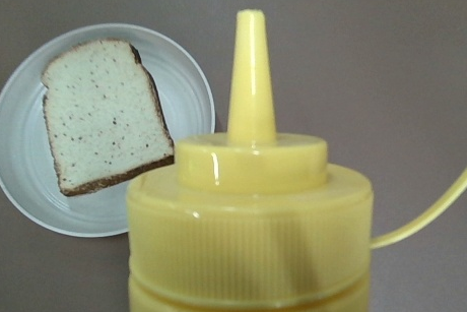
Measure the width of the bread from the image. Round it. 0.10 m
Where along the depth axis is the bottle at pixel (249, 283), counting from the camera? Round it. 0.08 m
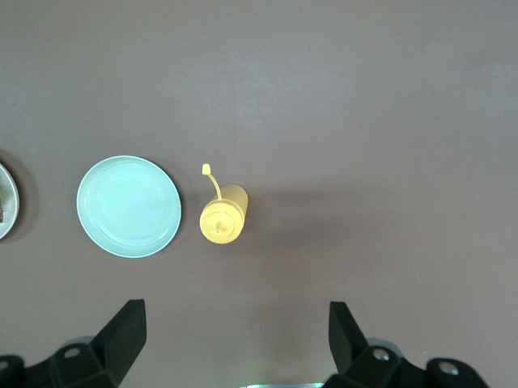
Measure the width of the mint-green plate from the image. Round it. 0.20 m
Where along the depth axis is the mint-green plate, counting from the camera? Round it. 0.60 m
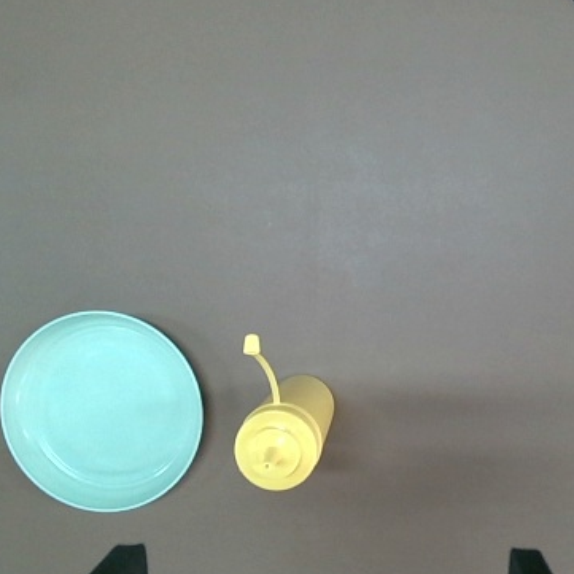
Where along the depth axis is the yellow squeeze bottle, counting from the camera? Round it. 0.44 m
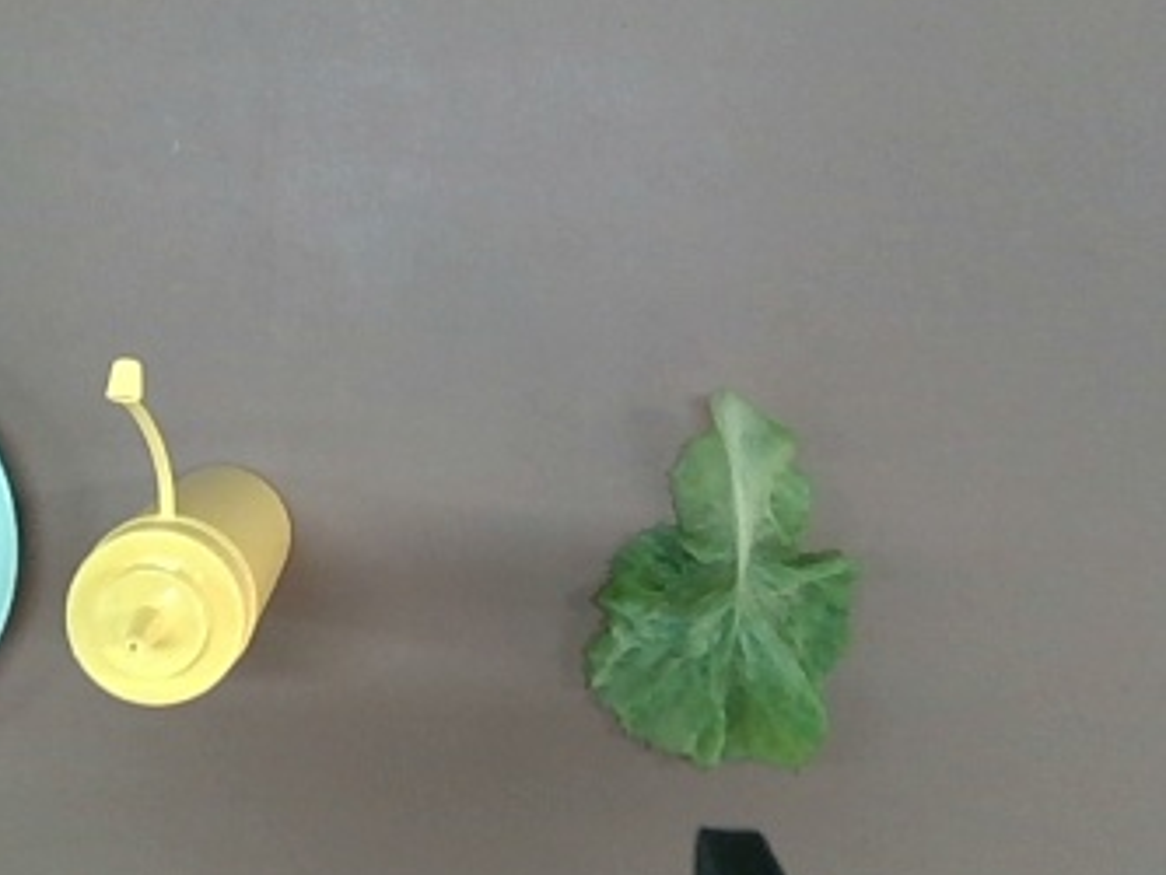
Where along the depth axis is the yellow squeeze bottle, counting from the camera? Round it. 0.45 m
